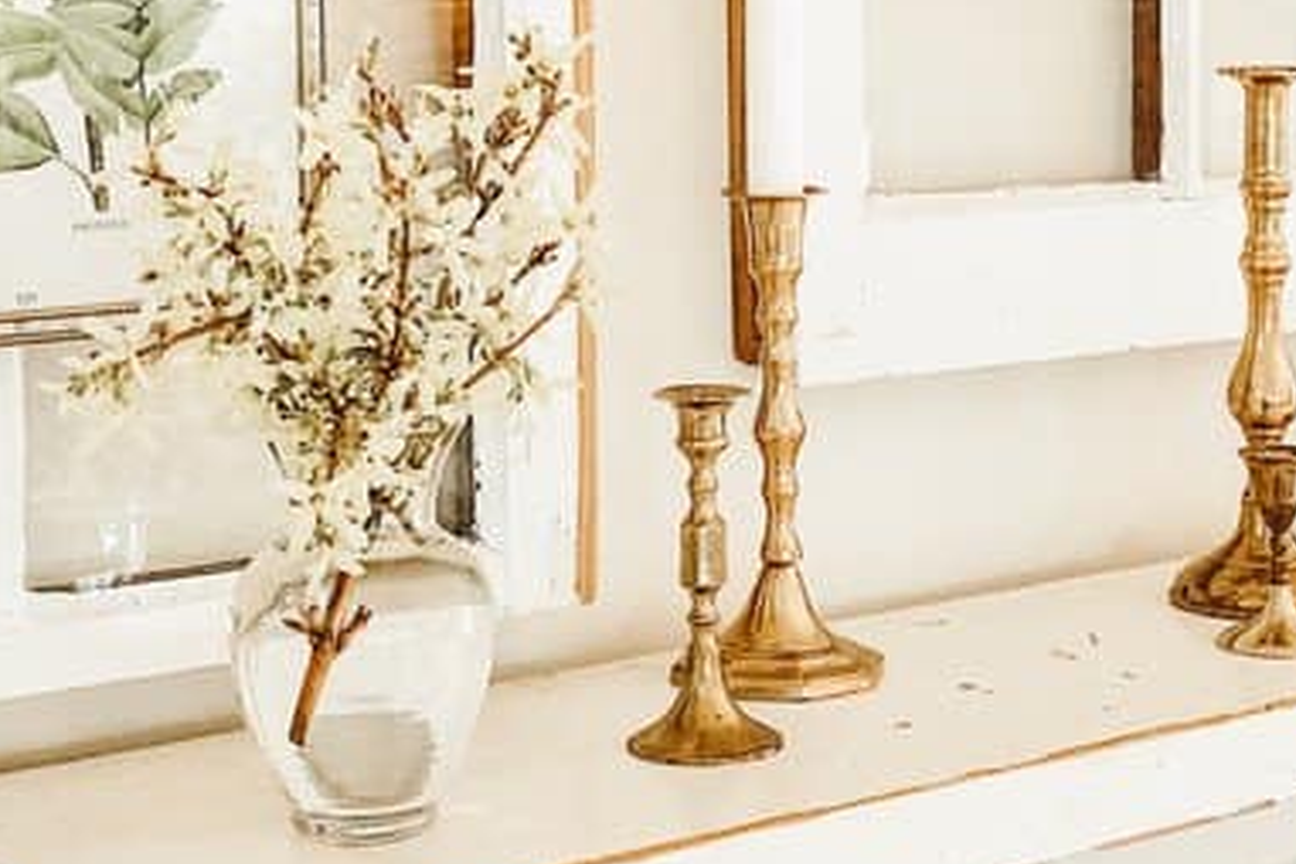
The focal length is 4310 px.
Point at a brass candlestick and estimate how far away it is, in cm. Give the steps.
Position in the image: (1260, 369)
Opposite edges: (1253, 613), (1267, 62)
Apparent size = sqrt((1267 - 1253)^2 + (613 - 62)^2) = 551 px
Physical size: about 21.8 cm
Depth = focal length * physical size / apparent size = 4310 * 21.8 / 551 = 170.5 cm
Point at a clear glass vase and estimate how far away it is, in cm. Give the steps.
Position in the image: (365, 678)
Opposite edges: (328, 838), (399, 532)
Apparent size = sqrt((399 - 328)^2 + (838 - 532)^2) = 314 px
Physical size: about 10.3 cm
Depth = focal length * physical size / apparent size = 4310 * 10.3 / 314 = 141.4 cm
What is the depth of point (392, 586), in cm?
140.7
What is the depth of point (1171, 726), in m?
1.544
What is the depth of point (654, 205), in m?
1.629
